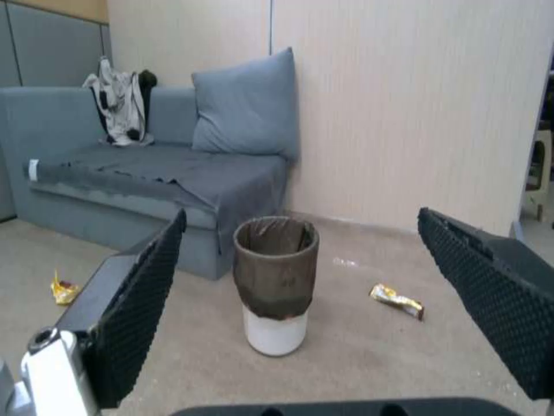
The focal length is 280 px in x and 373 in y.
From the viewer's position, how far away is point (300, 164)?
1773 millimetres

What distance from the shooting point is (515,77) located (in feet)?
4.347

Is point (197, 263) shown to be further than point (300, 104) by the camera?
No

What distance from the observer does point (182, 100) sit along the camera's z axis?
178.1 cm

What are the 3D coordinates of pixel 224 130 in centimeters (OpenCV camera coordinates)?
(-30.2, -36.1, 166.2)

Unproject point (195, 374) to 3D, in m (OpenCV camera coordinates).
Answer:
(-0.218, 0.326, 0.762)

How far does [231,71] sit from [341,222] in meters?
0.955

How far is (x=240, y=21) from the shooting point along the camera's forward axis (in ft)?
5.595

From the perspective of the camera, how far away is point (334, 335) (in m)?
0.921

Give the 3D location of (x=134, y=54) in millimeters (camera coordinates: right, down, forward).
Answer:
(-1013, -854, 2005)

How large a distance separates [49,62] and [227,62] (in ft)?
3.540

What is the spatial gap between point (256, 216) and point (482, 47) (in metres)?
1.244

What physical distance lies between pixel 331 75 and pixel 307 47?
0.183m

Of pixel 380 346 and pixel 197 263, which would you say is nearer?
pixel 380 346

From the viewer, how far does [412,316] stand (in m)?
1.014

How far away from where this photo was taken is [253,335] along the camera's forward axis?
859 mm

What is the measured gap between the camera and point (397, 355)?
858 mm

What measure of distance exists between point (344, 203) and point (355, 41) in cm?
68.6

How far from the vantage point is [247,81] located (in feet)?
5.357

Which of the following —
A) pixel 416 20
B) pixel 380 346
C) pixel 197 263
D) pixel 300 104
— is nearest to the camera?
pixel 380 346

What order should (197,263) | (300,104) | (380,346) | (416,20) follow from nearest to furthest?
(380,346) < (197,263) < (416,20) < (300,104)

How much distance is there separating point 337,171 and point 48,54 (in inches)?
72.48

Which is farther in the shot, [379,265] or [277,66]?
[277,66]
